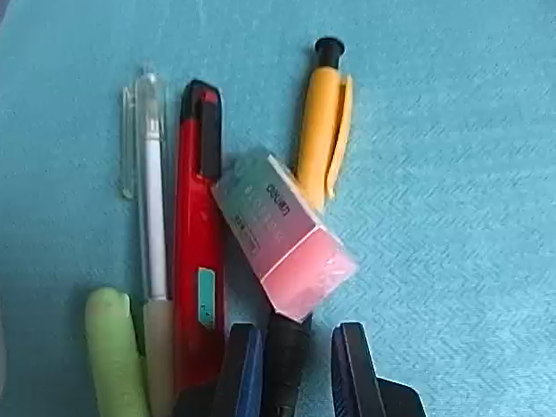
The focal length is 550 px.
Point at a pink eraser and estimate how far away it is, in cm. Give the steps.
Position in the image: (293, 254)
Edge pixels: (246, 257), (311, 209)
Size in the image = sqrt((311 - 246)^2 + (257 - 209)^2) = 81 px
Real size: about 2.0 cm
Distance = focal length * real size / size in the image = 550 * 2.0 / 81 = 13.6 cm
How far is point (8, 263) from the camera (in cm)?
16.5
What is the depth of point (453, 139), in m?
0.153
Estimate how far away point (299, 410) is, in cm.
12.7
